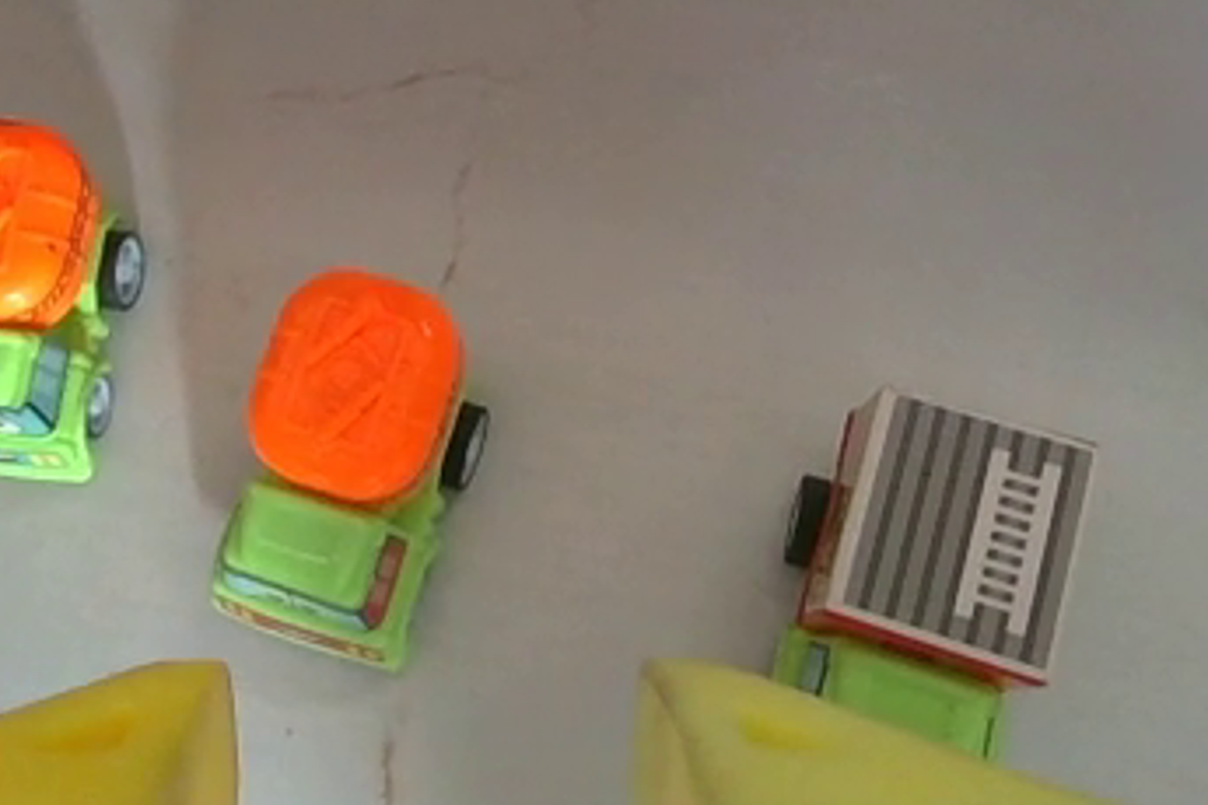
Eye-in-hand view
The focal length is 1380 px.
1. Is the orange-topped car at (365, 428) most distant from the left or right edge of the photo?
Right.
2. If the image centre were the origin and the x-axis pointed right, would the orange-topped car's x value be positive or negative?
Negative.
